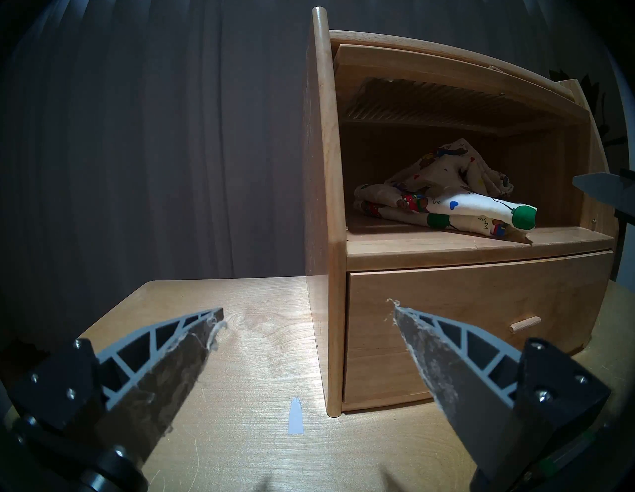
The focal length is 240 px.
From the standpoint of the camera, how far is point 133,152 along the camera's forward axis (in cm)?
92.1

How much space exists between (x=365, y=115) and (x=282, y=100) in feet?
2.536

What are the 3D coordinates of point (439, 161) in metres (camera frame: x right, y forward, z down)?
(0.176, 0.334, -0.122)

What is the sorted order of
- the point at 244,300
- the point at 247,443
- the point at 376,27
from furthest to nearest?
the point at 376,27 > the point at 244,300 > the point at 247,443

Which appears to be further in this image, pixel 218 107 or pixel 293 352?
pixel 218 107

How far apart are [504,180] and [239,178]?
93.7 centimetres

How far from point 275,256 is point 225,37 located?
3.183 ft

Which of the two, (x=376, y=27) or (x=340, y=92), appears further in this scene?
(x=376, y=27)

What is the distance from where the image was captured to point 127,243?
1.017 metres

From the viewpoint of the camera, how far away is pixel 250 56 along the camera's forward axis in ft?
2.939

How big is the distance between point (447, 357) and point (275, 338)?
31.9cm

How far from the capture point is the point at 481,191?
32.8 cm

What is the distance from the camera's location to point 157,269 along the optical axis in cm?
107.0

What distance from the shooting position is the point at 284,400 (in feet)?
0.813

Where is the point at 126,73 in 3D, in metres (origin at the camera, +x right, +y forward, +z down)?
(-0.827, 0.825, -0.750)

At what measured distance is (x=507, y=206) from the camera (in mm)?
207

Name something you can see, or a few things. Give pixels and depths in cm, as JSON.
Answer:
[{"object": "drawer", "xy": [464, 308], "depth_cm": 20.4}]

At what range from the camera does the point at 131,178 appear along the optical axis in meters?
0.947
